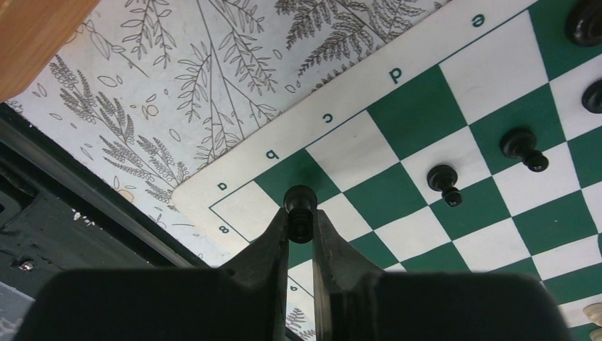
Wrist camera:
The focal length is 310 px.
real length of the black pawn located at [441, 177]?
Approx. 2.2 centimetres

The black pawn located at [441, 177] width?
Approx. 1.3 centimetres

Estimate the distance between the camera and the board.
Approx. 13.8 centimetres

